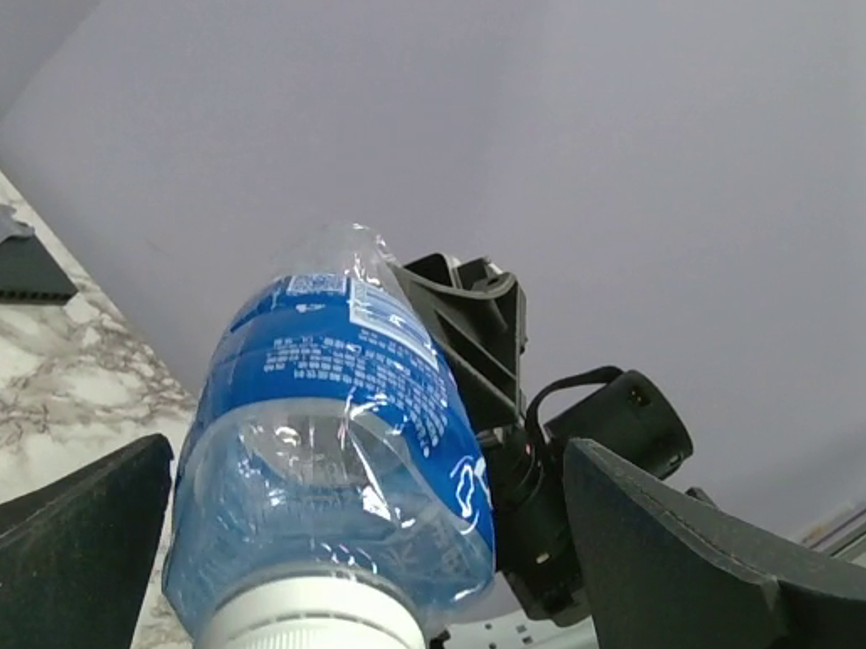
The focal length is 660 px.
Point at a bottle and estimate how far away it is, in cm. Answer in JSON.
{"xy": [332, 542], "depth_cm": 9.3}
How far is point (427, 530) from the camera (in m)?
0.103
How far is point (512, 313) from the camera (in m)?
0.308
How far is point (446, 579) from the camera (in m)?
0.107
